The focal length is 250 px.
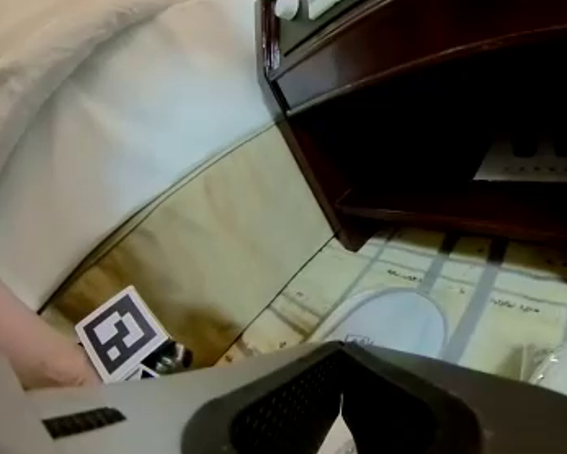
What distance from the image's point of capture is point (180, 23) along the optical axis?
1.085ft

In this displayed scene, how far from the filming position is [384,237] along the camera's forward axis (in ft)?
1.562

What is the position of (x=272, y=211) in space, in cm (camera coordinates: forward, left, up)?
(46.7, 2.2, 2.9)

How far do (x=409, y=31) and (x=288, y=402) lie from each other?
0.897 ft

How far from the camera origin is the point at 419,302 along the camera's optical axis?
0.318 m

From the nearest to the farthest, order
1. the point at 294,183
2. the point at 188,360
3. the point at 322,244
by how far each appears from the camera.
the point at 188,360
the point at 294,183
the point at 322,244

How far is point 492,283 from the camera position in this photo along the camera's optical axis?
0.859 ft

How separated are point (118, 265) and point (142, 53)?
12.39 inches

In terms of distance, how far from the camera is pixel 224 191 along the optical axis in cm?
41.7

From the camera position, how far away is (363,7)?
183 mm

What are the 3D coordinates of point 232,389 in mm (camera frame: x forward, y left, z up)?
(69, 17, -49)

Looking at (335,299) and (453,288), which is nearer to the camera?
(453,288)

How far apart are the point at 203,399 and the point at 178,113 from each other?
0.397 m

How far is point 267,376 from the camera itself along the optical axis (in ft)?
0.261

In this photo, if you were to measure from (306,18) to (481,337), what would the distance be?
0.462m

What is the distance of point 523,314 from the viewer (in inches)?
8.05

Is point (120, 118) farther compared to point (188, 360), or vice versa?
point (120, 118)
